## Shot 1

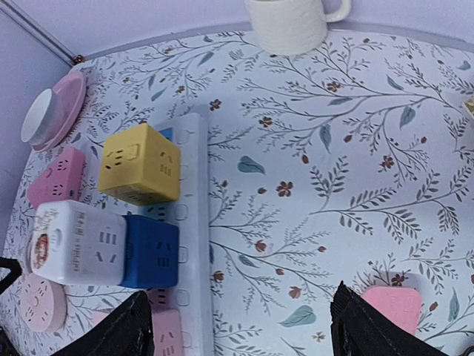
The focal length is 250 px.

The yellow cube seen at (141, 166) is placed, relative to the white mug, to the left in this shot.
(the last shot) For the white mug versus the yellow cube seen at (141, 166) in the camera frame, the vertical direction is up.
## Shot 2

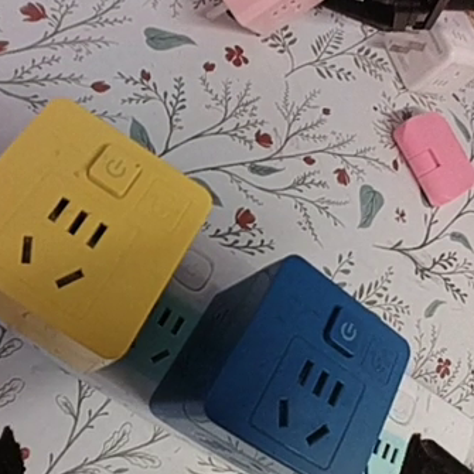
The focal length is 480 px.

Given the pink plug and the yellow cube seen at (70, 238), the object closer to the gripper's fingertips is the yellow cube.
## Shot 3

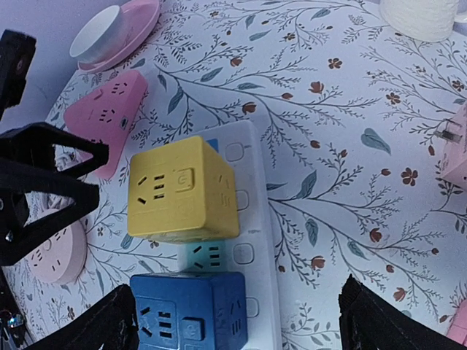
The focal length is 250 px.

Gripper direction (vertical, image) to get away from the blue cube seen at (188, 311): up.
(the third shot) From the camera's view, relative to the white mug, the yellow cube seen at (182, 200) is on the left.
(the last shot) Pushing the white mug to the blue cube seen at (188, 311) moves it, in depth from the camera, closer
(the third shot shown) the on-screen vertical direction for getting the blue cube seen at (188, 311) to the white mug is up
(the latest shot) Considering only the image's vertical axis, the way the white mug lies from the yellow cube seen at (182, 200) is up.
